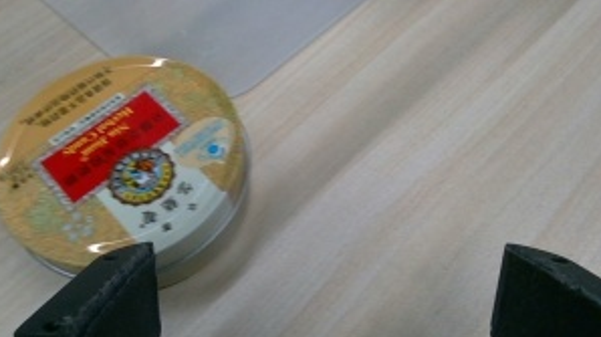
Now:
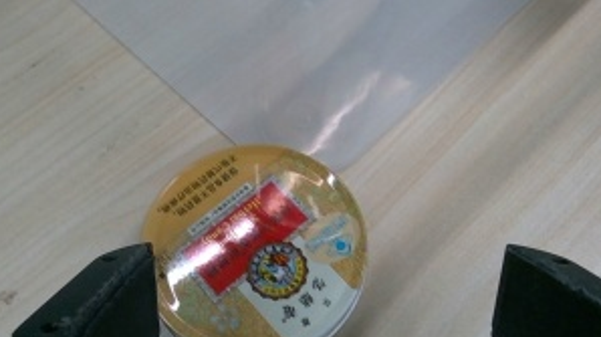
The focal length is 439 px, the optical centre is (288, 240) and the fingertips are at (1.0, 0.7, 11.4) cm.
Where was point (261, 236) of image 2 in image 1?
[128, 144]
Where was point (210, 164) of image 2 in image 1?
[82, 76]
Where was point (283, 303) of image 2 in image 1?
[143, 209]
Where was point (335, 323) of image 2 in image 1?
[201, 228]
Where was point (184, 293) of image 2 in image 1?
[37, 202]
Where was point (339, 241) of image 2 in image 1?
[212, 144]
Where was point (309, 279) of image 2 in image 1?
[175, 184]
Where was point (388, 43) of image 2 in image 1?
out of view
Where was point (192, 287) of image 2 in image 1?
[47, 196]
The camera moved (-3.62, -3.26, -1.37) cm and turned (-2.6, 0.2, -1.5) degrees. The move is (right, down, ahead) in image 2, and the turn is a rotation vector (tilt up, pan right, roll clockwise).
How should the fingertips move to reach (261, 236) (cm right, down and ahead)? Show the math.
Match in image 1: (128, 144)
Lens distortion: small
Corrected for the turn = (128, 144) rotated by (2.6, -0.2, 1.5) degrees = (127, 119)
Parallax in x = 127 − 261 = -134 px
Pixels from centre = 127 − 288 = -161 px
Depth = (focal length × move right − pixels from centre × move ahead) ÷ parallax = (439 × (-3.62) − (-161) × (-1.37)) ÷ (-134) = (-1589.18 − 220.57) ÷ (-134) = -1809.75 ÷ (-134) = 13.5 cm
Right of the camera = (x − centre x) × depth ÷ focal length = (261 − 288) × 13.5 ÷ 439 = -0.8 cm
Down from the camera = (y − centre y) × depth ÷ focal length = (236 − 240) × 13.5 ÷ 439 = -0.1 cm
From the fingertips = (right, down, depth) − fingertips = (-0.8, -0.1, 13.5) − (1.0, 0.7, 11.4) = (-1.8, -0.8, 2.1) cm
Would the fingertips close on that exact spot? no
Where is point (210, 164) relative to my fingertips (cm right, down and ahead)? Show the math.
Match in image 1: (82, 76)
Lens distortion: small
Corrected for the turn = (82, 76) rotated by (2.6, -0.2, 1.5) degrees = (81, 47)
Parallax in x = 81 − 210 = -129 px
Pixels from centre = 81 − 288 = -207 px
Depth = (focal length × move right − pixels from centre × move ahead) ÷ parallax = (439 × (-3.62) − (-207) × (-1.37)) ÷ (-129) = (-1589.18 − 283.59) ÷ (-129) = -1872.77 ÷ (-129) = 14.5 cm
Right of the camera = (x − centre x) × depth ÷ focal length = (210 − 288) × 14.5 ÷ 439 = -2.6 cm
Down from the camera = (y − centre y) × depth ÷ focal length = (164 − 240) × 14.5 ÷ 439 = -2.5 cm
From the fingertips = (right, down, depth) − fingertips = (-2.6, -2.5, 14.5) − (1.0, 0.7, 11.4) = (-3.6, -3.2, 3.1) cm
Would the fingertips close on that exact spot? no
